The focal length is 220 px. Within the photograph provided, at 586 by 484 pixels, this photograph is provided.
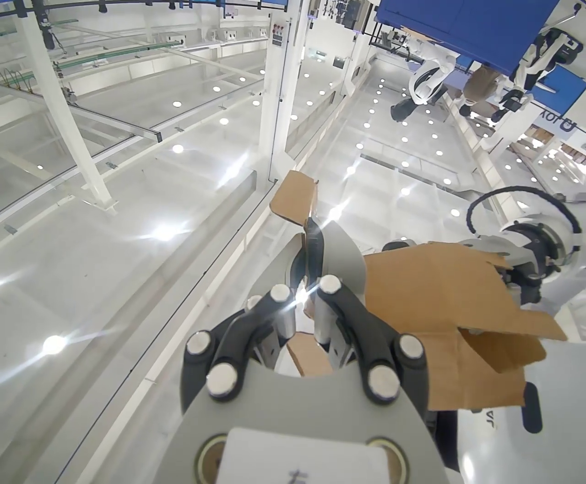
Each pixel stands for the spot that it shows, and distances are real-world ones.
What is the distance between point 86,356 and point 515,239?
4.59 meters

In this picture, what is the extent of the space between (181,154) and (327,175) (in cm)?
358.9

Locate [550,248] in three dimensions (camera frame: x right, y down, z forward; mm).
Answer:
(247, 14, 211)

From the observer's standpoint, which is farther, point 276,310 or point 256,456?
point 276,310

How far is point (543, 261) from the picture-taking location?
0.681ft

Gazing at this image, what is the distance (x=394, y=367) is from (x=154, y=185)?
16.950ft

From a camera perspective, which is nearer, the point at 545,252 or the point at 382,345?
the point at 382,345

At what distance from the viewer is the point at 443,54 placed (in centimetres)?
159.2

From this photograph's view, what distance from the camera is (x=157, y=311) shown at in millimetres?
3534

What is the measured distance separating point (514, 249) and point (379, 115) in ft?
27.56

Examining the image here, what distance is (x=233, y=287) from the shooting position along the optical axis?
436.4cm

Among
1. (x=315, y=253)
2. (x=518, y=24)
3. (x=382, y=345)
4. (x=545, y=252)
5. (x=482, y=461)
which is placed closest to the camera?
(x=382, y=345)

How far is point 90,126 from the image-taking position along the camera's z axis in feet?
12.69

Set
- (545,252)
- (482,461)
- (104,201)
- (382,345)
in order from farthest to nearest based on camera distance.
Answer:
(104,201)
(482,461)
(545,252)
(382,345)

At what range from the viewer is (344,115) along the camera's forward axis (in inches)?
284.73

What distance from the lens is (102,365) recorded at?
9.487ft

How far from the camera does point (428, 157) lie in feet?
21.21

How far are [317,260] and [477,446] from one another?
45.3cm

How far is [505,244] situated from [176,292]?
14.491 feet

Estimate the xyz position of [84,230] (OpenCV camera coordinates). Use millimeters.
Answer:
(-3686, -61, 3389)

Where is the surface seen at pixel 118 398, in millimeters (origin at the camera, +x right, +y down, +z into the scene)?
(-2635, 2316, 2797)

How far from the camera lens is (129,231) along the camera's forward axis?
3.63m

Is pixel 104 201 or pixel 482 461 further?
pixel 104 201
